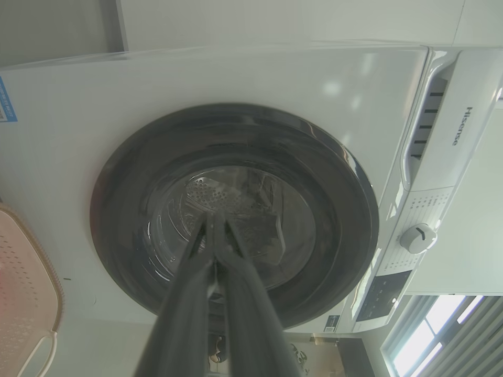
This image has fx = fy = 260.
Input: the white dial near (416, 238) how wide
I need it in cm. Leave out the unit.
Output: 5.5
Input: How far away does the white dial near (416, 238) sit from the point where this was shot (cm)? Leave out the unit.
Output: 44.0
